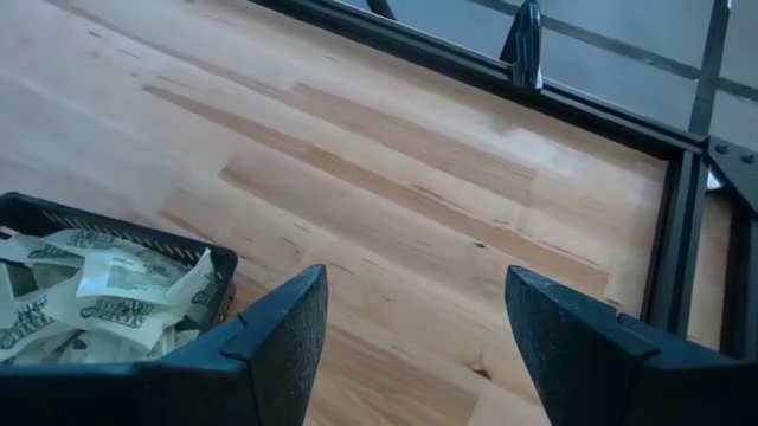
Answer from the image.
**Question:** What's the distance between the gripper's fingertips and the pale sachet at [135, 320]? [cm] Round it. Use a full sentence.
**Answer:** The pale sachet at [135, 320] is located 18 cm from the end effector's fingertips.

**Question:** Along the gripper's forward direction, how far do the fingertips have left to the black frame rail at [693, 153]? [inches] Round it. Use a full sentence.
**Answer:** The black frame rail at [693, 153] lies ahead of the gripper tips, along the gripper axis, by 8 in.

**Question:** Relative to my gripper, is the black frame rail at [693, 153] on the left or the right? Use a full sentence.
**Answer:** To reach the black frame rail at [693, 153], the hand has to go right.

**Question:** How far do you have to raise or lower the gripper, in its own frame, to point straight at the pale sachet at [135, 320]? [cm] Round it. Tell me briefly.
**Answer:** Go 7 cm down.

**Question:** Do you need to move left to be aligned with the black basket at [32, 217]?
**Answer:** yes

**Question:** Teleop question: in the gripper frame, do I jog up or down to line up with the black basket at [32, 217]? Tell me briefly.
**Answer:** The gripper should go down.

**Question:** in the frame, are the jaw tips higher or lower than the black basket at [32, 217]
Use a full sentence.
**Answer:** The jaw tips are lower in the frame.

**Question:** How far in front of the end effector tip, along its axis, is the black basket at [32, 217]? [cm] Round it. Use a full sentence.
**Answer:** The remaining forward travel before the fingers are even with the black basket at [32, 217] is 13 cm.

